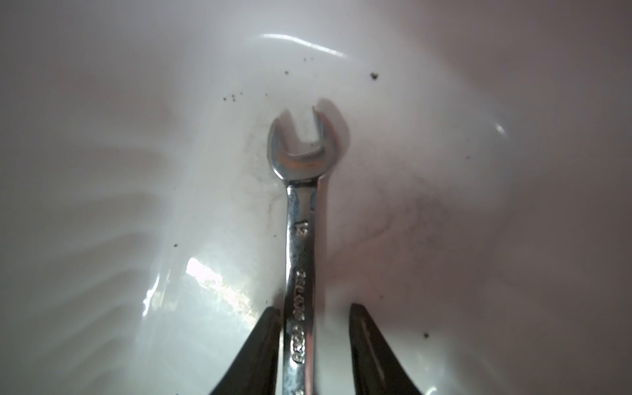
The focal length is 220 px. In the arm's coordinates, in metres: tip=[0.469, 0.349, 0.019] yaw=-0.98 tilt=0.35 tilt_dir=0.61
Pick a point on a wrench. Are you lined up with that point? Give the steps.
Wrench: at (302, 219)
Where the gripper would land: (313, 321)
Offset right in the picture ~ -0.005 m
Offset up in the picture ~ 0.043 m
Picture right, in the arm's axes = (cos(yaw), sin(yaw)) = (cos(-0.98), sin(-0.98)) = (0.557, -0.830)
Picture up, in the arm's axes = (-sin(yaw), cos(yaw)) = (0.830, 0.557)
Move = offset right * picture right + offset up * picture up = -0.005 * (0.557, -0.830) + 0.043 * (0.830, 0.557) = (0.033, 0.028) m
New position = tip + move = (0.469, 0.349) + (0.033, 0.028) = (0.502, 0.377) m
Length of the move = sqrt(0.033**2 + 0.028**2) = 0.043 m
Lined up (within 0.02 m)? 0.043 >= 0.02, so no
